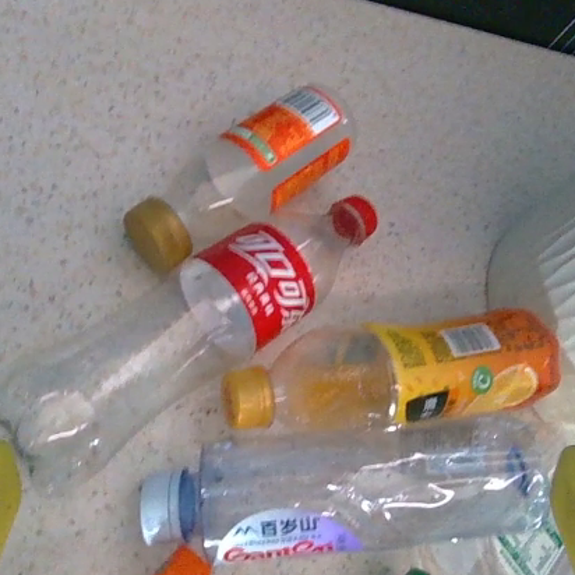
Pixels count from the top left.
Would rotating the camera to the right push the juice bottle at [416, 373] further from the centre of view? Format: JSON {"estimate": "no"}
Copying the photo's arrangement of the juice bottle at [416, 373] and the short orange-label bottle at [277, 159] onto a shelf, which side would the short orange-label bottle at [277, 159] occupy, left or right? Format: JSON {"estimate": "left"}
Scanning the photo bottom row first and moving up, which gets encountered earlier, the juice bottle at [416, 373] or the short orange-label bottle at [277, 159]? Format: JSON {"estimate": "the juice bottle"}
